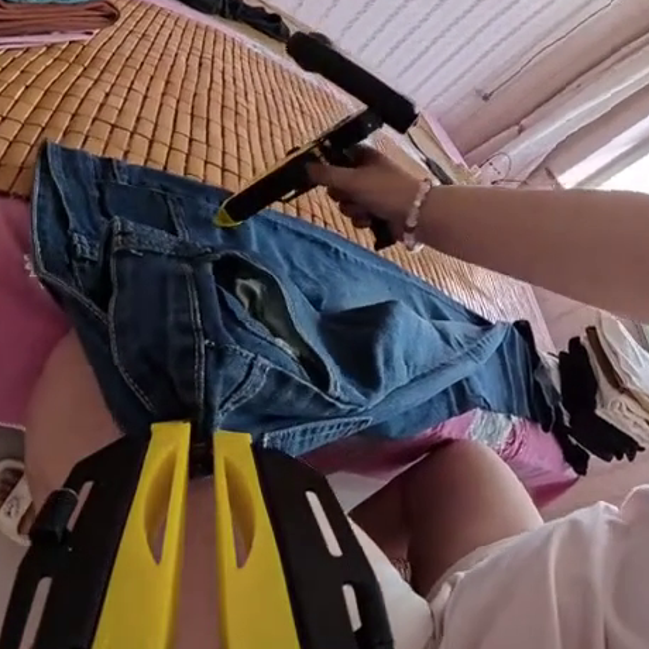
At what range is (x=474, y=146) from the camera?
2.646 metres

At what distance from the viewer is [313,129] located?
88.4 centimetres

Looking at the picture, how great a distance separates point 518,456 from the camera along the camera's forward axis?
88.7 centimetres

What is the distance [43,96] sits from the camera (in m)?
0.397

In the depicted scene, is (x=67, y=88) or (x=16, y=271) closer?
(x=16, y=271)

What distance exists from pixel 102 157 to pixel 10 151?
102mm

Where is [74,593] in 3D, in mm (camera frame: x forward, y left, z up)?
(50, 44, -48)

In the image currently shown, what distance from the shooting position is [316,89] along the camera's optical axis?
3.645 feet

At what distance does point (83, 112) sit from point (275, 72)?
71.2cm

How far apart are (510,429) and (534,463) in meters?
0.245

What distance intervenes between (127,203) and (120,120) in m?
0.195

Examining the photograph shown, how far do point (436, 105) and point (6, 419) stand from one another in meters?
2.754

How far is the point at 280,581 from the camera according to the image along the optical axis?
66mm

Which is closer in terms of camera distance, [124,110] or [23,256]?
[23,256]

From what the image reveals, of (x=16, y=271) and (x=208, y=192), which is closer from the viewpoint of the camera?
(x=16, y=271)

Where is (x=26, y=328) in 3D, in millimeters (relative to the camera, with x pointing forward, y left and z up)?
(298, 269, 10)

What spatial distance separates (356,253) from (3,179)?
17.60 inches

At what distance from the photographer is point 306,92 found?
3.410 ft

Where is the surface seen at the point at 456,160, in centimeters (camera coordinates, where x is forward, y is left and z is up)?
(203.7, -71.3, 86.3)

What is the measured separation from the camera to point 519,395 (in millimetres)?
869

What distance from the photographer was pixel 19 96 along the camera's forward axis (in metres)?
0.371
